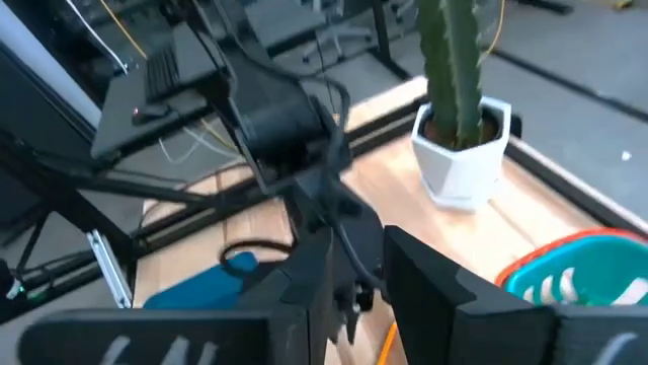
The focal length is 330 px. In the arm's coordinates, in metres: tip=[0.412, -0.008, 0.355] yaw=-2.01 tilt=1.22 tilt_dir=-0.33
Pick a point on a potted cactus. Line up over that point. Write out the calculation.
Potted cactus: at (457, 82)
Where the gripper would land: below the image
Error right in the image ≈ 0.115 m
Error up in the image ≈ 0.319 m
Image right, in the arm's axes = (cos(yaw), sin(yaw)) = (cos(-2.01), sin(-2.01)) = (-0.425, -0.905)
Image up, in the arm's axes = (-sin(yaw), cos(yaw)) = (0.905, -0.425)
Move = error right * image right + error up * image up = 0.115 * (-0.425, -0.905) + 0.319 * (0.905, -0.425) = (0.240, -0.240) m
New position = tip + move = (0.412, -0.008) + (0.240, -0.240) = (0.652, -0.248) m
Length of the move = sqrt(0.240^2 + (-0.240)^2) = 0.339 m
Already lined up (within 0.02 m)? 0.339 >= 0.02, so no
